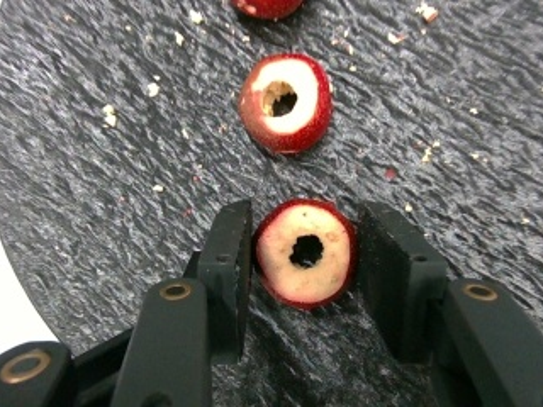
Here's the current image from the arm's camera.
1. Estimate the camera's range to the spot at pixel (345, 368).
Estimated at 10.9 cm.
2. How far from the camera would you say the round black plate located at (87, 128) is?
Roughly 13.2 cm from the viewpoint.
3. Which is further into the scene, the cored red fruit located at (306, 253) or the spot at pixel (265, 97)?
That's the spot at pixel (265, 97).
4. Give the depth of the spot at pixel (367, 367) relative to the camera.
The depth is 10.8 cm.
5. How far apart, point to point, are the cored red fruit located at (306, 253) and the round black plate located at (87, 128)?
Approximately 9.5 cm.
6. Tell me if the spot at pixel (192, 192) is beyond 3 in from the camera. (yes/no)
Yes.
